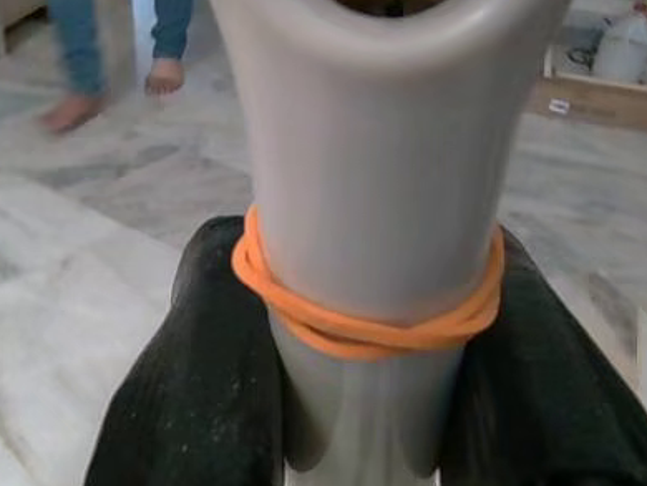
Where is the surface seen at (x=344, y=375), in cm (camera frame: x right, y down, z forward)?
(0.2, 1.3, 6.5)

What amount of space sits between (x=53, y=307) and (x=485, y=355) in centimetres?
115.8

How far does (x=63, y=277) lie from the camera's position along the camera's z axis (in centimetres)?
118.7

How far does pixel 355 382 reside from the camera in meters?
0.066

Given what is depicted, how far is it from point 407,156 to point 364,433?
3.1 cm

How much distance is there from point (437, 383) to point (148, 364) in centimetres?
3.1

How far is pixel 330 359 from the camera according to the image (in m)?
0.064

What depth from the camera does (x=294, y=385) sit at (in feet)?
0.230

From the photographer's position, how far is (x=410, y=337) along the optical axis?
6.1cm

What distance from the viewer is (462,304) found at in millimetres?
64

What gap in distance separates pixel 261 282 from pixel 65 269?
1234 mm

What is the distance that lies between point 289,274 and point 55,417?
100.7 centimetres

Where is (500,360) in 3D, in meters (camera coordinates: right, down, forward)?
(0.019, 0.013, 0.075)

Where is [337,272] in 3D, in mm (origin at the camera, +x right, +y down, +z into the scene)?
(1, 2, 58)

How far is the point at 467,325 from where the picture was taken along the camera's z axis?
0.064m

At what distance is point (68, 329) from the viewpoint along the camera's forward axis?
3.584ft

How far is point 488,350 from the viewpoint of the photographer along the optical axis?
0.077 m

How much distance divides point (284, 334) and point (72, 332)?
1110 millimetres
